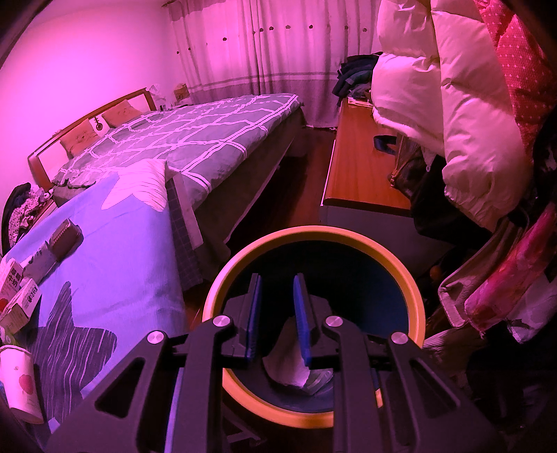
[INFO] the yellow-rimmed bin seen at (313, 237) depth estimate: 0.28 metres
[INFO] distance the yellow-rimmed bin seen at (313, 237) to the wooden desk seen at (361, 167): 0.48 metres
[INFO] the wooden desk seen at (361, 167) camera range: 0.65 metres
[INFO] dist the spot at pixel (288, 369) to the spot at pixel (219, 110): 1.82 metres
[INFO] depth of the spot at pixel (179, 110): 2.12 metres
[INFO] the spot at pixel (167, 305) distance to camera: 0.18 metres
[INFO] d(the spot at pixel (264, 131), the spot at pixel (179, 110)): 1.74 metres
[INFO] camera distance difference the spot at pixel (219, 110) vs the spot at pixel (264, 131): 0.46 metres
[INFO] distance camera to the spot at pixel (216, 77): 2.49 metres
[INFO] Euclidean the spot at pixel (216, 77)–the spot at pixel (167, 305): 3.34 metres
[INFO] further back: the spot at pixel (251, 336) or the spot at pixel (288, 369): the spot at pixel (288, 369)
